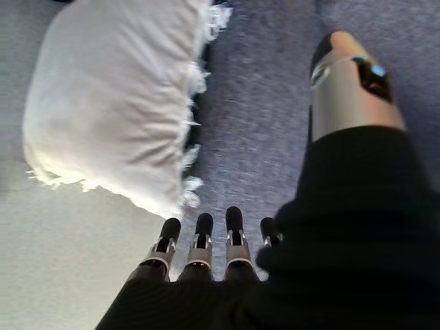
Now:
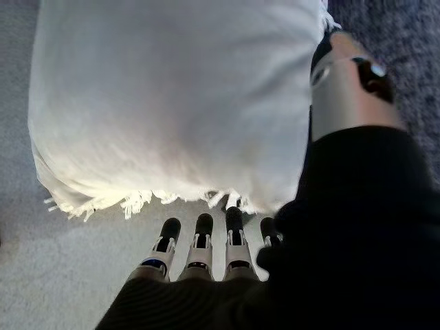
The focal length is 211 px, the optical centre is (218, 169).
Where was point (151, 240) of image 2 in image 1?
[99, 209]
